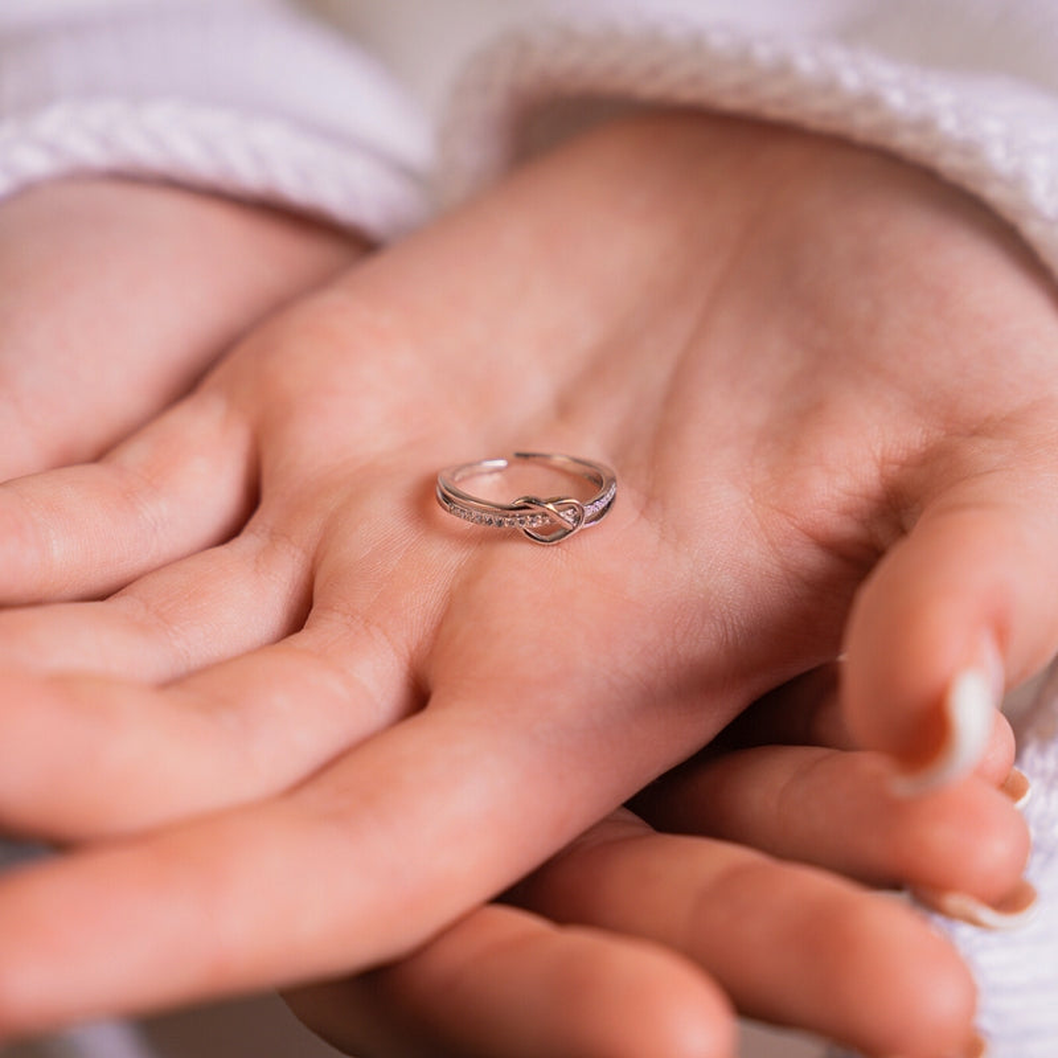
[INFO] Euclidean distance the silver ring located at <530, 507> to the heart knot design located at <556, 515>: 7mm.
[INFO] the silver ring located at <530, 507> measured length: 19mm.
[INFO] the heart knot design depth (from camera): 204mm.
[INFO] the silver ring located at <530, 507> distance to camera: 209mm.
